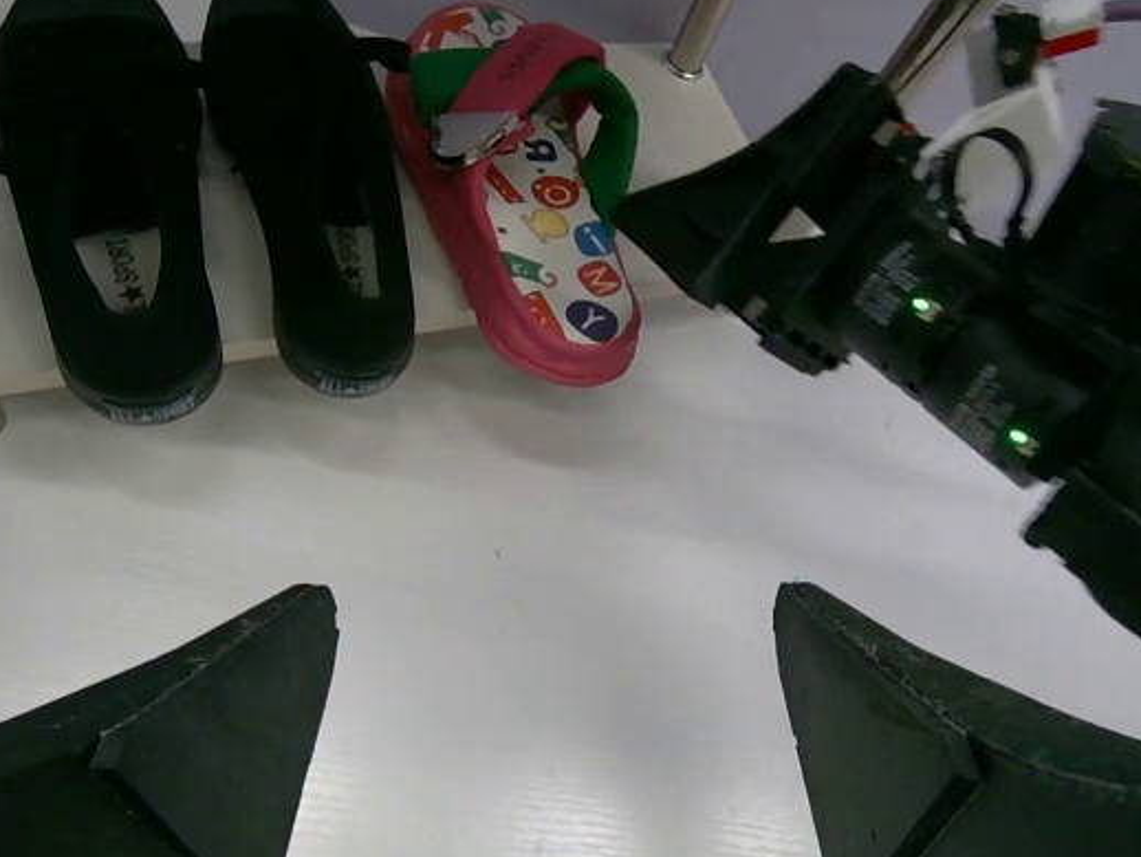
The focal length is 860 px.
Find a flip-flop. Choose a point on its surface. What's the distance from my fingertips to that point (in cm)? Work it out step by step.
Where the fingertips would meet: at (553, 600), depth ≈ 14.9 cm
Flip-flop: at (496, 91), depth ≈ 43.2 cm
Forward = object depth − fingertip depth = 43.2 − 14.9 = 28.3 cm
Right of the fingertips ≈ -4.0 cm
Down from the fingertips ≈ -22.5 cm
Distance = √(forward² + right² + down²) = √(28.3² + (-4.0)² + (-22.5)²) = 36.4 cm
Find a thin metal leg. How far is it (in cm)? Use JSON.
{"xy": [710, 3], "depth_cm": 55.2}
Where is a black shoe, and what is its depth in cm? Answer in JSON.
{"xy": [296, 106], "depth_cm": 41.8}
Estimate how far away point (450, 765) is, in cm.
42.0
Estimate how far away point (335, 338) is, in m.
0.384
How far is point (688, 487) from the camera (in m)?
0.533
